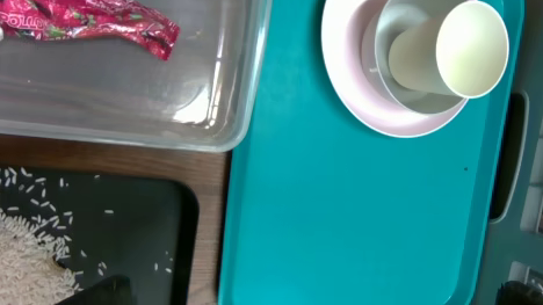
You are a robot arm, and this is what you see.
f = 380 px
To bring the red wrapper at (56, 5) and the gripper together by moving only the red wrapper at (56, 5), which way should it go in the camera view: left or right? right
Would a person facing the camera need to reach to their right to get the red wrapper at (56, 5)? yes
